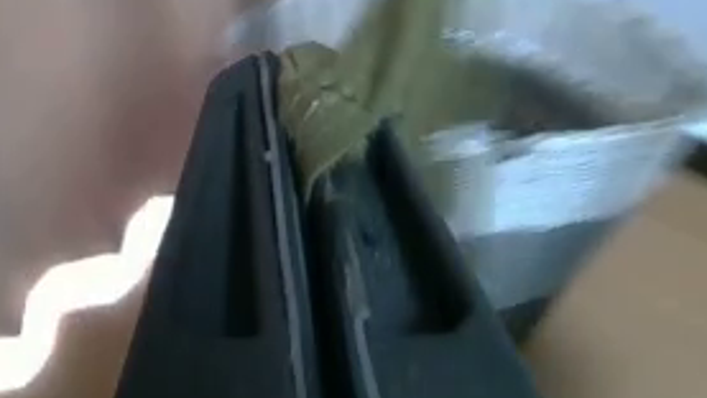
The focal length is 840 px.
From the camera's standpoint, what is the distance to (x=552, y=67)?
1.108 meters

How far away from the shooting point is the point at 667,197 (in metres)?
1.427

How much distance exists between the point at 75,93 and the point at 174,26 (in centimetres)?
17.8

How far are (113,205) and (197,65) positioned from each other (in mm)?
237

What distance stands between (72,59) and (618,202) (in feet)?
2.107

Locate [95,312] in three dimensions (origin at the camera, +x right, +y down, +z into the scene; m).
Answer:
(-0.391, 0.171, 1.223)

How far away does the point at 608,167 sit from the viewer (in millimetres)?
888

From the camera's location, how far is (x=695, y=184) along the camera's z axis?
1.450 metres

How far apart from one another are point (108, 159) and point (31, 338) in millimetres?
286

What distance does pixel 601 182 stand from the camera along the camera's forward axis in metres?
0.905

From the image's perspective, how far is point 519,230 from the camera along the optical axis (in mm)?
943

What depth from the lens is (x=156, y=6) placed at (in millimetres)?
1048

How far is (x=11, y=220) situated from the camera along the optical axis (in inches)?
40.11

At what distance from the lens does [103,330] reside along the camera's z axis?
120.4 cm

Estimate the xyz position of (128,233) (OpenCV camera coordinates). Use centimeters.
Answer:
(-34.3, 5.2, 122.7)

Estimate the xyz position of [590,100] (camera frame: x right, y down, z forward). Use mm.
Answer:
(288, -126, 1084)
